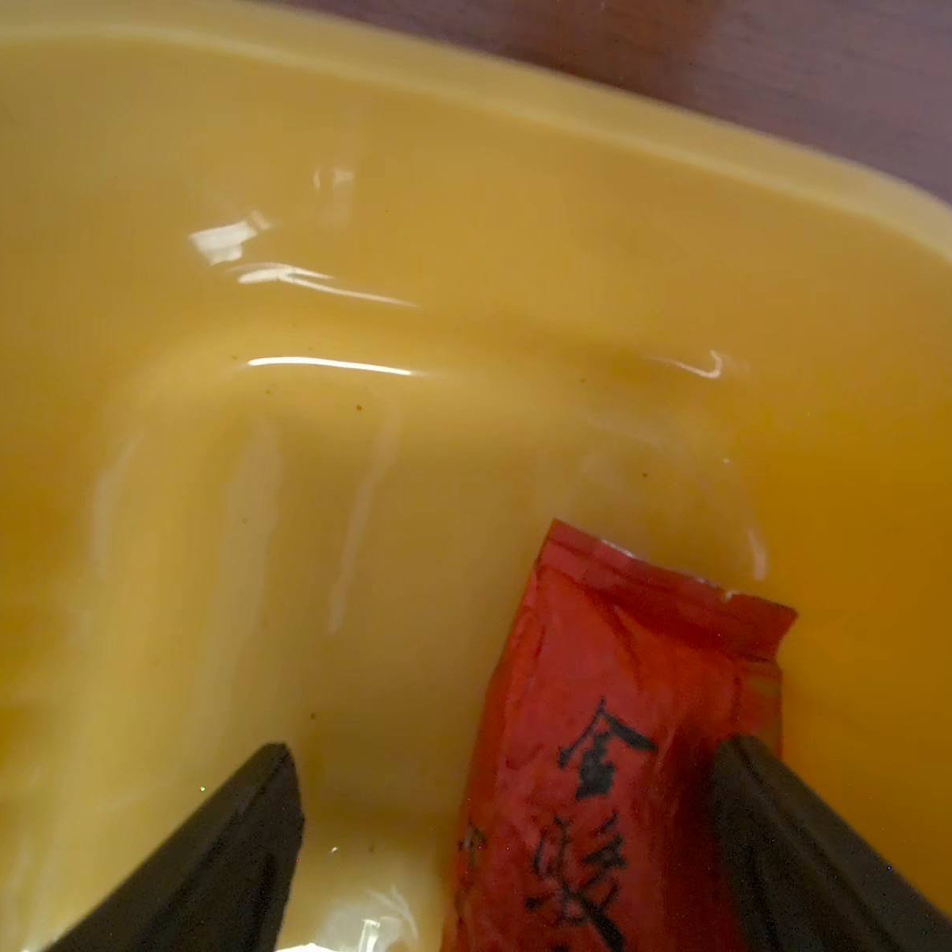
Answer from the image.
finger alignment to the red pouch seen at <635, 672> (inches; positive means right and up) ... (+0.9, +0.6)
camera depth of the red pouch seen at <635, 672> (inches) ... 3.7
